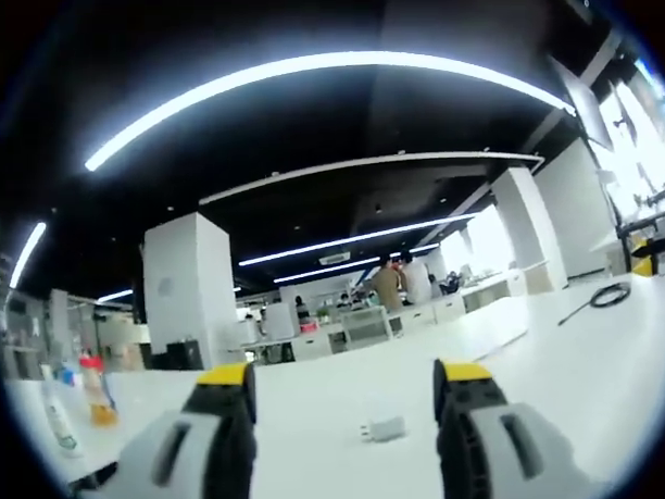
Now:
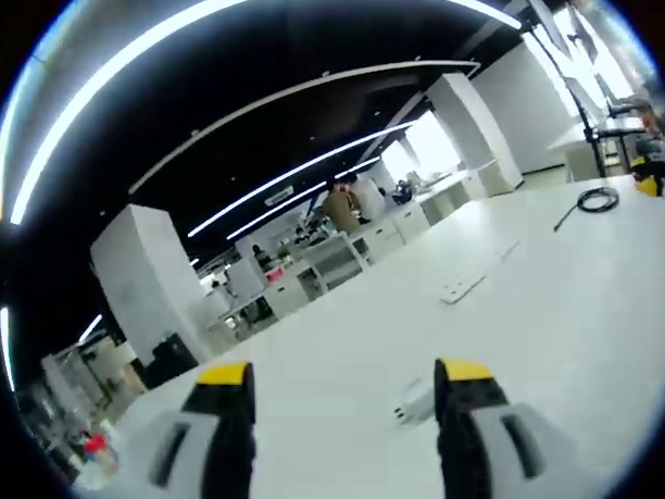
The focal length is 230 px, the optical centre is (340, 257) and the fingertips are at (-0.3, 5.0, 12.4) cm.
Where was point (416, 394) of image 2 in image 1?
[384, 417]
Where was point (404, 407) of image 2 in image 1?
[370, 426]
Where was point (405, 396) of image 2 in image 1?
[374, 417]
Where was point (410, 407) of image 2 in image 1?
[375, 427]
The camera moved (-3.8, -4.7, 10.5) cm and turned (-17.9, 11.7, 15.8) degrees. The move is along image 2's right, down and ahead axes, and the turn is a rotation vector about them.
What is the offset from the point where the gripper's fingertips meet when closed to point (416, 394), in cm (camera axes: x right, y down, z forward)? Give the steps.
Match in image 1: (384, 417)
Lens distortion: too large to triangulate
Estimated depth: about 23.3 cm
Right of the camera: about 9.2 cm
Down from the camera: about 16.6 cm
From the fingertips = (right, down, depth) - fingertips = (9.2, 16.6, 23.3) - (-0.3, 5.0, 12.4) = (9.5, 11.6, 10.9) cm
Would closing now pinch that exact spot? no
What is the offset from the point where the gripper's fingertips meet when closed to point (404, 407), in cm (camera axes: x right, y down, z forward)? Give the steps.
Match in image 1: (370, 426)
Lens distortion: large, but it mostly cancels out here
With the camera's turn undone = (370, 426) rotated by (17.9, -11.7, -15.8) degrees = (351, 326)
Disparity in y = 326 - 407 = -81 px
Pixels from centre = 326 - 257 = 69 px
Depth = (focal length * move down - pixels from centre * move ahead) / disparity = (230 * (-4.7) - 69 * 10.5) / (-81) = (-1081 - 724.5) / (-81) = -1805.5 / (-81) = 22.3 cm
Right of the camera: about 7.6 cm
Down from the camera: about 17.8 cm
From the fingertips = (right, down, depth) - fingertips = (7.6, 17.8, 22.3) - (-0.3, 5.0, 12.4) = (7.9, 12.8, 9.9) cm
Would closing now pinch that exact spot? no
